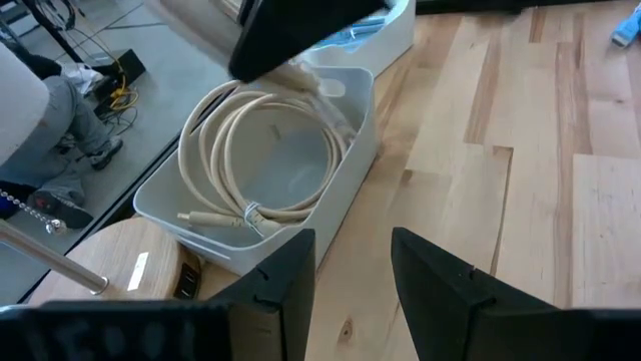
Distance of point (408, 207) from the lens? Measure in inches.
~10.9 inches
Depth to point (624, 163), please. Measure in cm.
~25.0 centimeters
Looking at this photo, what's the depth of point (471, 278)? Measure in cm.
~6.9 centimeters
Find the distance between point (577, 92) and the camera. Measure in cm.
~31.2 centimeters
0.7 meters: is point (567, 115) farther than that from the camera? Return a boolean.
false
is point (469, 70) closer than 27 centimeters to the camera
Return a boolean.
false
